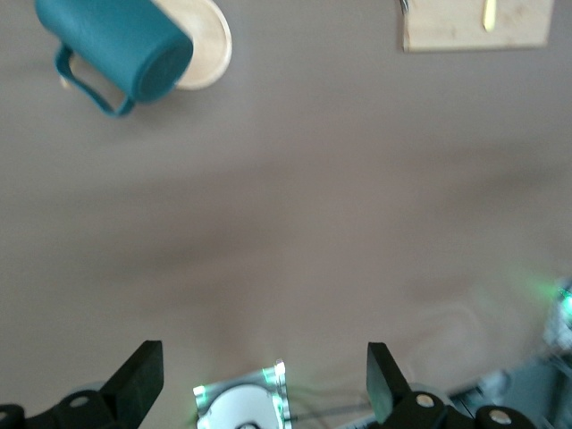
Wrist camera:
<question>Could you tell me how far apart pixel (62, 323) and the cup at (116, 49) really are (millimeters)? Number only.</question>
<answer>506</answer>
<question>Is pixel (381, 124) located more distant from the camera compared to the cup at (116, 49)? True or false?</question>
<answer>true</answer>
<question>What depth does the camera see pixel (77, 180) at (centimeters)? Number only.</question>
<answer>53.1</answer>
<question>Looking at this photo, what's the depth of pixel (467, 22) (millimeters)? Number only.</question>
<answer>630</answer>
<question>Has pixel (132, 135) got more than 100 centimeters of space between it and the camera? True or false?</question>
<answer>false</answer>
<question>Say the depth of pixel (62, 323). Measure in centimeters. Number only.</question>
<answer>58.8</answer>
